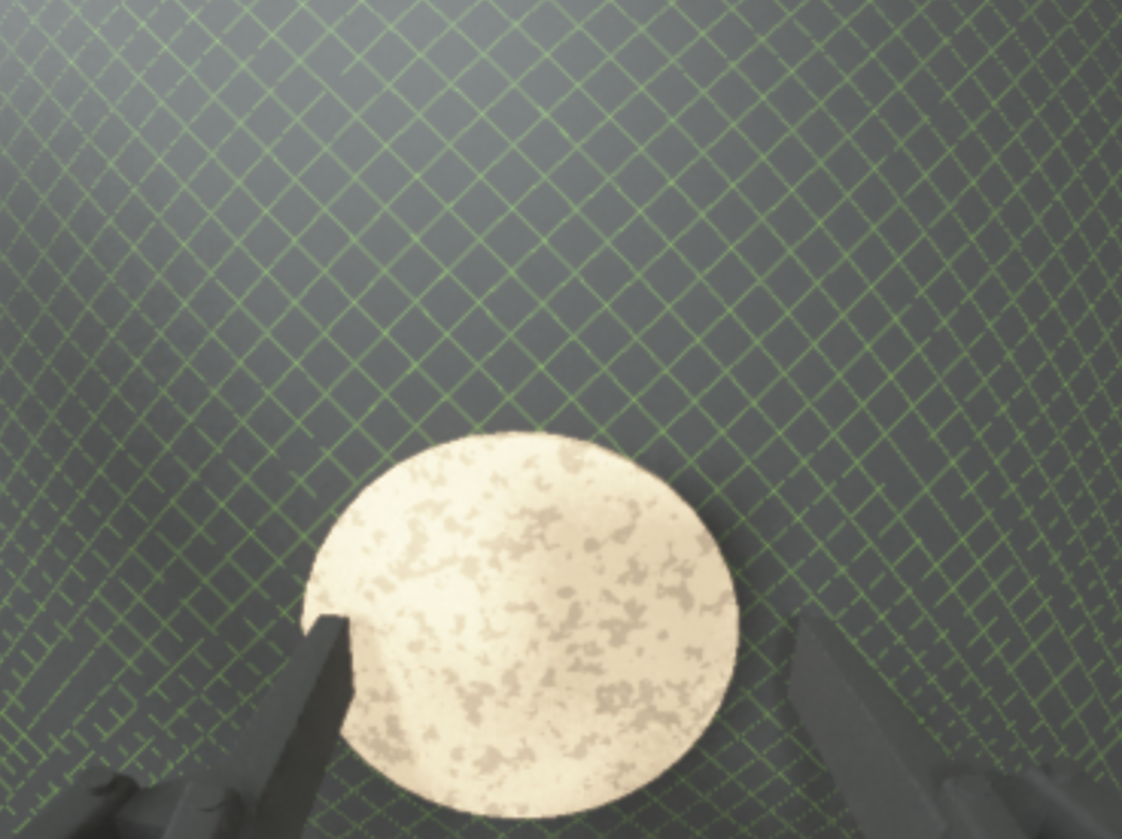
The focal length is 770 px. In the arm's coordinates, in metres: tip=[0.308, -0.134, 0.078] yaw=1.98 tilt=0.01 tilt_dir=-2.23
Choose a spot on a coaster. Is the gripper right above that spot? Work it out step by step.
Coaster: at (527, 624)
Going straight down, the gripper lands at: (574, 634)
Error right in the picture ≈ -0.009 m
Error up in the picture ≈ 0.002 m
Picture right, in the arm's axes = (cos(yaw), sin(yaw)) = (cos(1.98), sin(1.98)) = (-0.398, 0.917)
Picture up, in the arm's axes = (-sin(yaw), cos(yaw)) = (-0.917, -0.398)
Move = error right · picture right + error up · picture up = -0.009 · (-0.398, 0.917) + 0.002 · (-0.917, -0.398) = (0.002, -0.009) m
Target = tip + move = (0.308, -0.134) + (0.002, -0.009) = (0.310, -0.143) m
Distance to move = √(0.002² + (-0.009)²) = 0.009 m
Lined up (within 0.02 m)? 0.009 < 0.02, so yes
